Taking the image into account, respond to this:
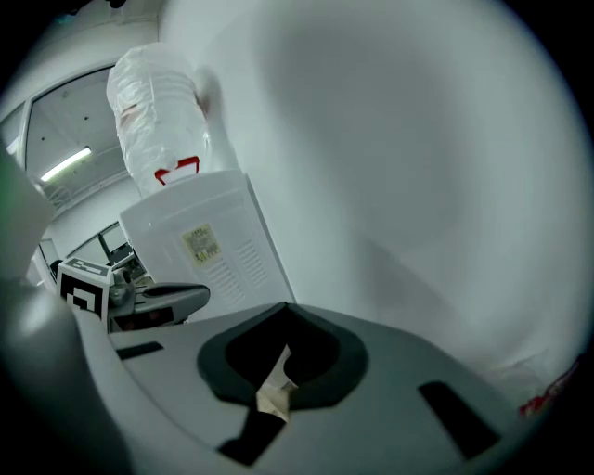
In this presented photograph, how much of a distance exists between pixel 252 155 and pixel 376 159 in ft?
0.767

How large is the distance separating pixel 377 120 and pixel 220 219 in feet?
0.997

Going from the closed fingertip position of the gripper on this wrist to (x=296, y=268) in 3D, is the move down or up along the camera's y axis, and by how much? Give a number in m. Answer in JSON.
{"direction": "down", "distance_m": 0.033}

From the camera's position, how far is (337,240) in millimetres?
234

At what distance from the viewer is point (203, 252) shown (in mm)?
248

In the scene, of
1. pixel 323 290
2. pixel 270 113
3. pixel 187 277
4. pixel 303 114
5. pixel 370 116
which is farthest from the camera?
pixel 323 290

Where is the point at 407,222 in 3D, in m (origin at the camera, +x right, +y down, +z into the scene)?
(0.141, -0.018, 0.146)

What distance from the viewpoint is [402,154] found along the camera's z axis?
0.117m

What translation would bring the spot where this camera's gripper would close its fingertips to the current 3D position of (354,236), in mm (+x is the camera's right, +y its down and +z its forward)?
(99, -53, 102)

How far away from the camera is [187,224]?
224 mm

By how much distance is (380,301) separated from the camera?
0.230 metres

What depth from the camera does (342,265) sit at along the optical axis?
0.253 meters

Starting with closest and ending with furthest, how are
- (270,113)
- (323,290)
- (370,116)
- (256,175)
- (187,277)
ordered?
(370,116), (270,113), (187,277), (256,175), (323,290)

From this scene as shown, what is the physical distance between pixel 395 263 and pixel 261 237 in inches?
11.46

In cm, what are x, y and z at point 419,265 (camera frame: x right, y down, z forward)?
(17.5, 4.1, 15.7)

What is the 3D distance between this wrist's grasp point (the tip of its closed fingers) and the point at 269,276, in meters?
0.280

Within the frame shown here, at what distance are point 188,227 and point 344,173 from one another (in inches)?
10.93

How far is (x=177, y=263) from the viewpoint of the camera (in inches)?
8.36

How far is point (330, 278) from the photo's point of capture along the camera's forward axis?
0.295 metres

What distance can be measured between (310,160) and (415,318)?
1.096 ft

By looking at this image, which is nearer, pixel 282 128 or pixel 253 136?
pixel 282 128

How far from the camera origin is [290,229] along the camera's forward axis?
0.987 ft

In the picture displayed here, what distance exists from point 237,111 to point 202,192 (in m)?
0.187

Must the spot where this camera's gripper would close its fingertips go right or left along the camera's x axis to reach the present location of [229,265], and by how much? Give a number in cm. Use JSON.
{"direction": "left", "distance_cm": 13.5}

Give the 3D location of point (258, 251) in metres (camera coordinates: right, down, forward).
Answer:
(-0.090, 0.039, 0.344)

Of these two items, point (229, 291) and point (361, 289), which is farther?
point (229, 291)

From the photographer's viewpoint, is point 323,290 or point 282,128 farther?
point 323,290
